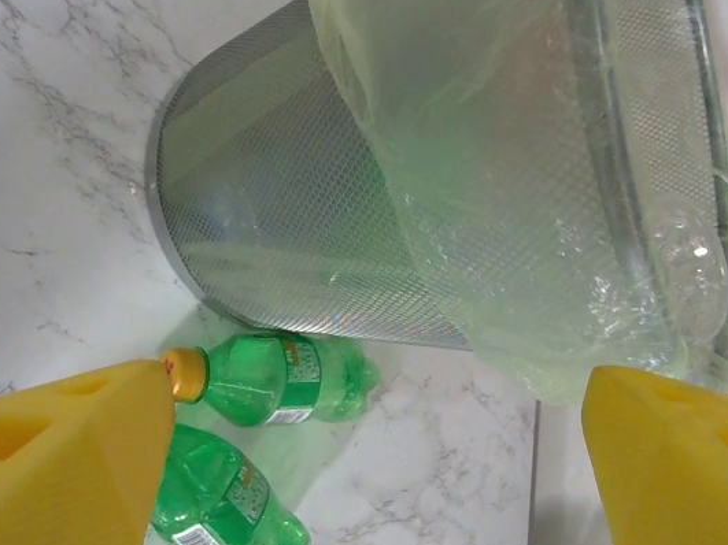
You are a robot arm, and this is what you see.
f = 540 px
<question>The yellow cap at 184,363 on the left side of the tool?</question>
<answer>yes</answer>
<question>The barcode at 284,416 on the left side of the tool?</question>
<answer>yes</answer>
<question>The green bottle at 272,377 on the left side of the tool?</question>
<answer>yes</answer>
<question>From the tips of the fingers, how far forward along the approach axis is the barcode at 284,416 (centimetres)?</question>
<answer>16.3 centimetres</answer>
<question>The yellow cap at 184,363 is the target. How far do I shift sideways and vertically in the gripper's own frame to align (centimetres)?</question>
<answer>left 10.8 centimetres and down 14.1 centimetres</answer>
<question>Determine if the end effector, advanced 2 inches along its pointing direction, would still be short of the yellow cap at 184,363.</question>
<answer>yes</answer>
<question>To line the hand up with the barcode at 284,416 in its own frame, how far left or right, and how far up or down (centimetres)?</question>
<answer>left 5.9 centimetres and down 19.8 centimetres</answer>
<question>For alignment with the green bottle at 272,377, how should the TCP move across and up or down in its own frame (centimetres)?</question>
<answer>left 6.5 centimetres and down 16.7 centimetres</answer>
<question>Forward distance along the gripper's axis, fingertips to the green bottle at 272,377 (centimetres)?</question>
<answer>16.6 centimetres</answer>
